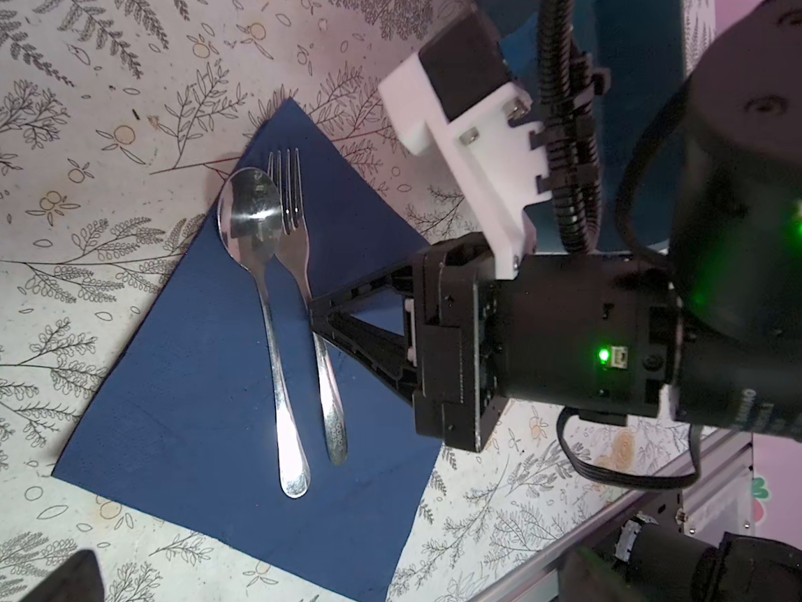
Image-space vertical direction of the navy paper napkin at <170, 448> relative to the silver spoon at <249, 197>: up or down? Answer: down
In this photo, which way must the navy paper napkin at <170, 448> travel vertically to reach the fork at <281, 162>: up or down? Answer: up
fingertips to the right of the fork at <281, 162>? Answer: yes
